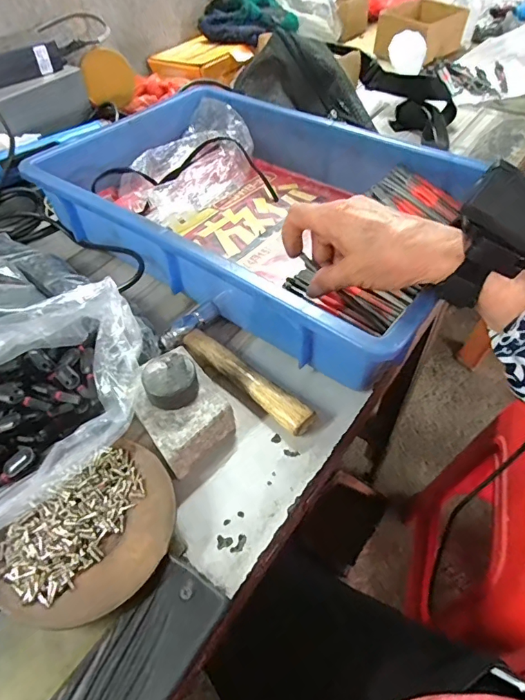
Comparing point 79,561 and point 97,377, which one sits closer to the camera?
point 79,561

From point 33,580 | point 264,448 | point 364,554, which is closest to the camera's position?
point 33,580

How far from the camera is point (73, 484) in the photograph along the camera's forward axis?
0.29 meters

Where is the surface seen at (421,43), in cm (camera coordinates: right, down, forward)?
(22.1, -42.7, 61.7)

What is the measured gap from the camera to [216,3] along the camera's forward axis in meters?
0.79

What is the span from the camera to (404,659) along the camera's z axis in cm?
36.7

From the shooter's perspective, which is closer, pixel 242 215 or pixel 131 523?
pixel 131 523

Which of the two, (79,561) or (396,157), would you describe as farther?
(396,157)

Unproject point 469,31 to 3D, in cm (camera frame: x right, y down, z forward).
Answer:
(43.5, -67.1, 93.3)

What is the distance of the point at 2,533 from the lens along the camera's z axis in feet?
0.91

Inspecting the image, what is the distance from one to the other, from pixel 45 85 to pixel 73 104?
0.04m

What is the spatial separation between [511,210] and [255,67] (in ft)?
1.69

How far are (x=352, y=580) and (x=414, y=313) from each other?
718mm

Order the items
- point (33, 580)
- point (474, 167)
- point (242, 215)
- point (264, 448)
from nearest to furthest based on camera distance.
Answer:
1. point (33, 580)
2. point (264, 448)
3. point (474, 167)
4. point (242, 215)

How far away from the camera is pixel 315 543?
0.86 metres

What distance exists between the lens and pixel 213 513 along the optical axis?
11.74 inches

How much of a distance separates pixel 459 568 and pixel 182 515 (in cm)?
77.8

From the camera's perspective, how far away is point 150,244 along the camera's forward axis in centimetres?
39.7

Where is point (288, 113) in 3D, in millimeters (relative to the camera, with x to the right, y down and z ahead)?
(31, -285, 534)

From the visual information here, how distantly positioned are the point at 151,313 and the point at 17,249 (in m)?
0.17

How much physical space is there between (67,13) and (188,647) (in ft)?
2.55

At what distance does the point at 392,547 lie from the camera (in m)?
0.90

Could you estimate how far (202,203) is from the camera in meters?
0.53
